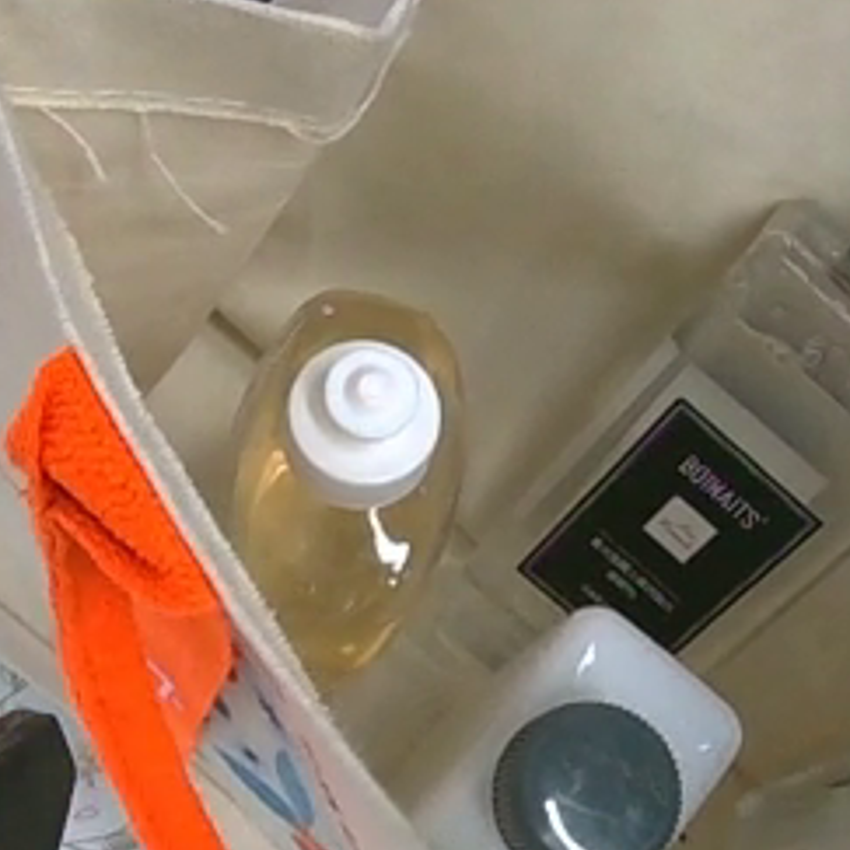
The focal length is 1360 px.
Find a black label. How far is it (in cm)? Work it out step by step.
Pixel: (687, 519)
Endpoints: (603, 481), (731, 604)
Span in the image = √((731 - 603)² + (604 - 481)²) = 178 px
Real span ≈ 4.9 cm
Depth = focal length × real span / span in the image = 1360 × 4.9 / 178 = 37.4 cm
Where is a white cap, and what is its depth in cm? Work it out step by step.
Pixel: (362, 404)
Endpoints: (365, 341), (365, 505)
Span in the image = 505 - 341 = 164 px
Real span ≈ 3.2 cm
Depth = focal length × real span / span in the image = 1360 × 3.2 / 164 = 26.5 cm
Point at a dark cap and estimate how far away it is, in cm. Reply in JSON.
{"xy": [589, 792], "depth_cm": 25.6}
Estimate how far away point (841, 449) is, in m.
0.360
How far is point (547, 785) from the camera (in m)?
0.257
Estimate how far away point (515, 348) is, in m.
0.387
